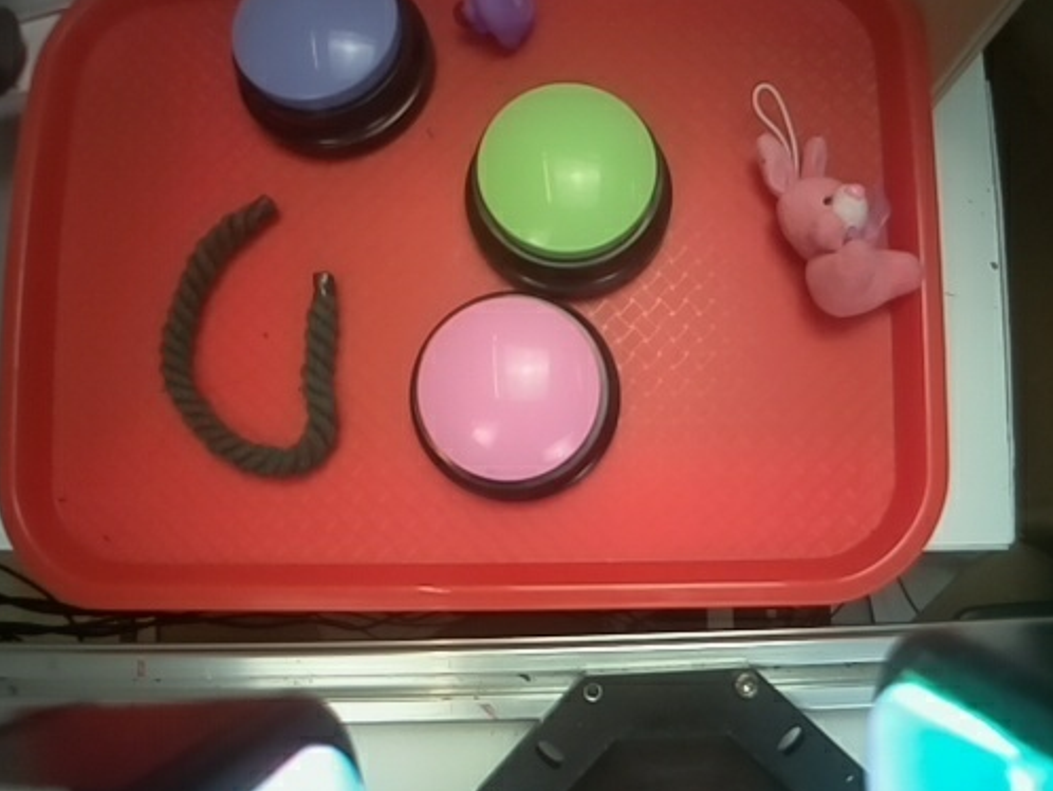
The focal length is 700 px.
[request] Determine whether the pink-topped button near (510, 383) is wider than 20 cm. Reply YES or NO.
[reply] NO
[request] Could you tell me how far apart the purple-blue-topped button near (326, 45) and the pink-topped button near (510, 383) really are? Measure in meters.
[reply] 0.156 m
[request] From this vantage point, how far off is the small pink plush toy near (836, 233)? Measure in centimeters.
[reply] 27.6 cm
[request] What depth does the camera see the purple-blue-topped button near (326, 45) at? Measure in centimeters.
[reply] 26.5 cm
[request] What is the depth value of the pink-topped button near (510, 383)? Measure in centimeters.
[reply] 26.7 cm
